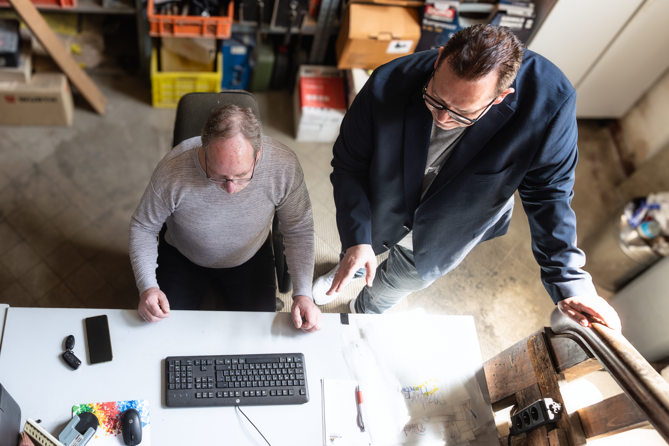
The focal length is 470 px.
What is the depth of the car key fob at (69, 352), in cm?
128.2
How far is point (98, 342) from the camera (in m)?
1.332
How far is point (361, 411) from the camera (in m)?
1.364
